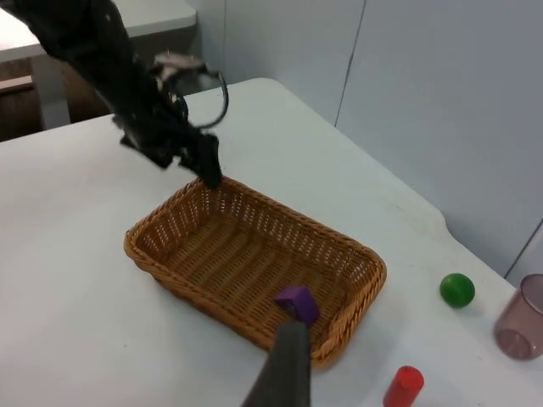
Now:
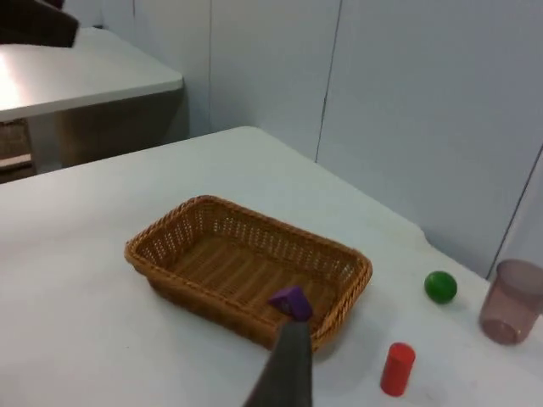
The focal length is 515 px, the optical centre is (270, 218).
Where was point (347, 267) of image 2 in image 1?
[360, 266]
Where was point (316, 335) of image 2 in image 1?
[320, 355]
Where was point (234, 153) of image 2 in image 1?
[248, 111]
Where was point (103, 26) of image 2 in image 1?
out of view
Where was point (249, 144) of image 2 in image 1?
[265, 101]
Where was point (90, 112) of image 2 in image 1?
hidden
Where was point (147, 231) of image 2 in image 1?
[149, 218]
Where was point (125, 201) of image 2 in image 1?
[129, 169]
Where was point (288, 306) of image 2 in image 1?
[294, 308]
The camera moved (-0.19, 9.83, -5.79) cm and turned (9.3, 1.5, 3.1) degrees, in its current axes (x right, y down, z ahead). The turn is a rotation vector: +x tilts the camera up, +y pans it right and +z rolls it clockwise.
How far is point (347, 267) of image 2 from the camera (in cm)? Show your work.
In image 1: (360, 266)
Lens distortion: small
Corrected for the turn = (360, 266) rotated by (-9.3, -1.5, -3.1) degrees = (353, 347)
Parallax in y = 347 - 267 = 80 px
Pixels from centre = 347 - 218 = 129 px
Depth = (focal length * move down - pixels from centre * move ahead) / parallax = (515 * 9.83 - 129 * (-5.79)) / 80 = (5062.45 - (-746.91)) / 80 = 5809.36 / 80 = 72.6 cm
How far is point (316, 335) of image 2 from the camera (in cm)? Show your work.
In image 1: (320, 355)
Lens distortion: small
Corrected for the turn = (320, 355) rotated by (-9.3, -1.5, -3.1) degrees = (319, 446)
Parallax in y = 446 - 335 = 111 px
Pixels from centre = 446 - 218 = 228 px
Depth = (focal length * move down - pixels from centre * move ahead) / parallax = (515 * 9.83 - 228 * (-5.79)) / 111 = (5062.45 - (-1320.12)) / 111 = 6382.57 / 111 = 57.5 cm
